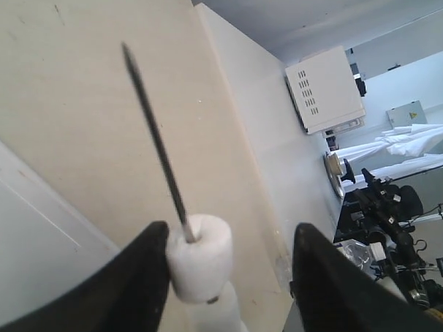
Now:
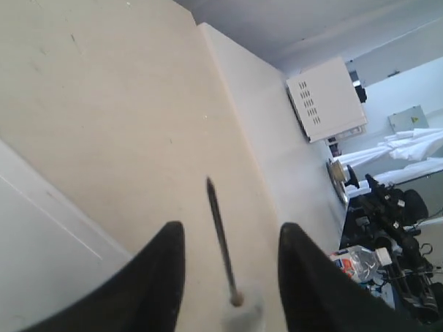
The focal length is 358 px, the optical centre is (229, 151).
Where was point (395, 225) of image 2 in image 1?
[390, 220]
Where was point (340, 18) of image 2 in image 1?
[343, 8]
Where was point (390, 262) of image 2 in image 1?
[383, 257]
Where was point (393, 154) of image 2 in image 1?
[390, 149]
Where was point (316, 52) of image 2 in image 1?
[317, 42]
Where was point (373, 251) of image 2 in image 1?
[368, 246]
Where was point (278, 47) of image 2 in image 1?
[278, 35]
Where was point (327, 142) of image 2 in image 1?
[325, 134]
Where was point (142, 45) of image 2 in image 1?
[135, 23]
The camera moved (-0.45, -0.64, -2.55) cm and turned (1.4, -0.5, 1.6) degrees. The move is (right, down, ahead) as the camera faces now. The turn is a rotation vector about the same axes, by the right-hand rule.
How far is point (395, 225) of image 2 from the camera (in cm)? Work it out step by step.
Match in image 1: (390, 220)
Lens distortion: small
Corrected for the turn = (390, 220) rotated by (-1.4, 0.5, -1.6) degrees = (397, 225)
Disparity in x = 397 - 395 = 2 px, too small to triangulate
Depth ≈ 134.8 cm
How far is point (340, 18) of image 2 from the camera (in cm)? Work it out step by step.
Match in image 1: (343, 8)
Lens distortion: small
Corrected for the turn = (343, 8) rotated by (-1.4, 0.5, -1.6) degrees = (341, 15)
Disparity in y = 15 - 18 = -3 px, too small to triangulate
Depth ≈ 155.9 cm
